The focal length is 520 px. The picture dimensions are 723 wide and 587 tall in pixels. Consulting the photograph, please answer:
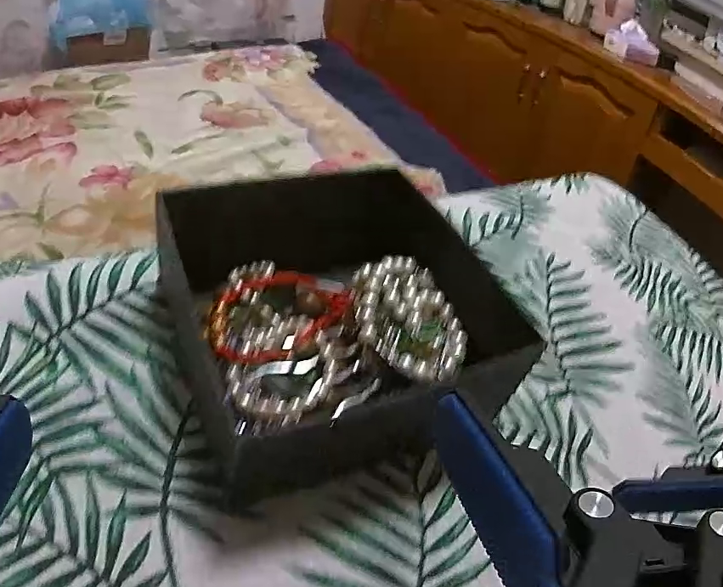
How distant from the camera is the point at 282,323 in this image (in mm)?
215

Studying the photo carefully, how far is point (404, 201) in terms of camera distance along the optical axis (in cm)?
26.7

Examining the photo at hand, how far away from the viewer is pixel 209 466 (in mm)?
191

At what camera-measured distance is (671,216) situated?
4.814 ft

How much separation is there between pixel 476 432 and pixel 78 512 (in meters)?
0.147

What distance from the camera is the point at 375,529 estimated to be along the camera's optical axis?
18.9 cm

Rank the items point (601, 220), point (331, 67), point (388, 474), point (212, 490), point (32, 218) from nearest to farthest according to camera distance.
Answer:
point (212, 490), point (388, 474), point (601, 220), point (32, 218), point (331, 67)

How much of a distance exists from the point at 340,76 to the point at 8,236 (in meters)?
0.929

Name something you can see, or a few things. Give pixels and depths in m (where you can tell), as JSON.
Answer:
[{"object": "black open box", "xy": [414, 219], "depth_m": 0.264}, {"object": "palm-leaf cloth", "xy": [82, 525], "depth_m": 0.158}, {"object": "red cord bracelet", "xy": [278, 300]}, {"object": "wooden cabinet", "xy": [543, 92], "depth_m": 1.389}, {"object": "flowered bed", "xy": [31, 151], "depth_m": 0.790}]

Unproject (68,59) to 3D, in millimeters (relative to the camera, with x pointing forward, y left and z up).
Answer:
(1434, 960, 800)

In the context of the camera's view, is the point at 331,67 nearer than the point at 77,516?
No

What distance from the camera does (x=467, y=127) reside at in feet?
5.482

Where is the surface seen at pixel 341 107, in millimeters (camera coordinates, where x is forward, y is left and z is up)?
(1152, 36, 424)

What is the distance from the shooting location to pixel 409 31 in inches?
68.62

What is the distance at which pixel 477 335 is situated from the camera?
235 millimetres

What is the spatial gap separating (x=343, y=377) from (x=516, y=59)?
4.908ft

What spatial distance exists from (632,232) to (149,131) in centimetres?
87.4

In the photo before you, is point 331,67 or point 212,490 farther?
point 331,67
